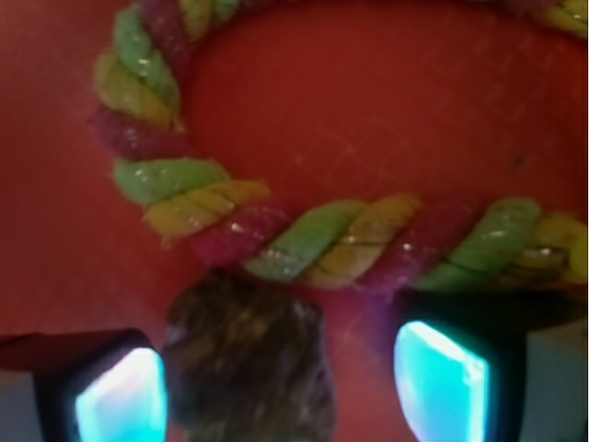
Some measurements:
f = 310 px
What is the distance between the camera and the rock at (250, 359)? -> 0.044 metres
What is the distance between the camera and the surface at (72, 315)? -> 0.077 metres
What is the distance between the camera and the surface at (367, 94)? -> 0.065 metres
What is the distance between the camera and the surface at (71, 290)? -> 0.077 metres
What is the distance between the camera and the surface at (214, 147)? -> 0.070 metres
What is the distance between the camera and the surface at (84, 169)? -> 0.077 metres
